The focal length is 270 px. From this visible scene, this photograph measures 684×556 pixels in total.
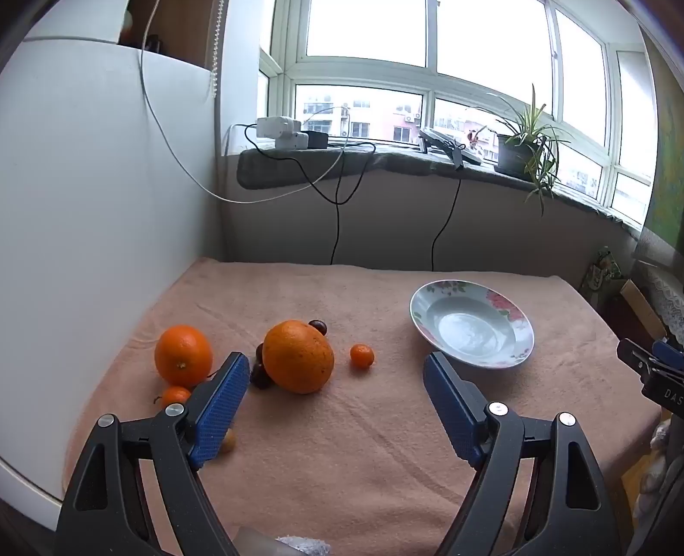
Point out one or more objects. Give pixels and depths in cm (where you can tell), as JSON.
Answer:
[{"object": "white board", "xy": [105, 213]}, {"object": "small mandarin", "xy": [362, 356], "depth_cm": 27.3}, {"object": "windowsill", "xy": [385, 159], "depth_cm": 50.8}, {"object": "empty floral plate", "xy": [471, 328], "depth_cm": 33.2}]

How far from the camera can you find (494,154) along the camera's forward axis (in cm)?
115.3

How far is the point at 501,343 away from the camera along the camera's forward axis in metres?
0.302

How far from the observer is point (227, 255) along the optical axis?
619mm

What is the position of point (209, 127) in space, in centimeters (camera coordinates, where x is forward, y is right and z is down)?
(43.9, -27.3, -31.8)

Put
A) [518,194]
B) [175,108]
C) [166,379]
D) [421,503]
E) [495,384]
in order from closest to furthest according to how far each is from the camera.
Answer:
[421,503]
[166,379]
[495,384]
[175,108]
[518,194]

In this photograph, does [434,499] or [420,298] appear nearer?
[434,499]

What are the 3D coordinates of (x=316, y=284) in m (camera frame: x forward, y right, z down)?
(0.415, -0.040, 0.010)

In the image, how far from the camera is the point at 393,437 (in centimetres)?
20.2

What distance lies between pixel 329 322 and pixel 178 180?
34.6cm

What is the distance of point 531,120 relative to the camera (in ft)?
1.665

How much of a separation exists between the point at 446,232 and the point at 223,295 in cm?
49.1

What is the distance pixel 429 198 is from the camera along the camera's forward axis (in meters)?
0.546

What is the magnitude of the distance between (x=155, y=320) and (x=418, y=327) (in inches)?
13.76

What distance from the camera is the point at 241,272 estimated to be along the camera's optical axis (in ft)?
1.431

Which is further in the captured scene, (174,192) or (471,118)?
(471,118)

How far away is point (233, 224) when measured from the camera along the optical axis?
0.578m

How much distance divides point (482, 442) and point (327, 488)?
0.158m
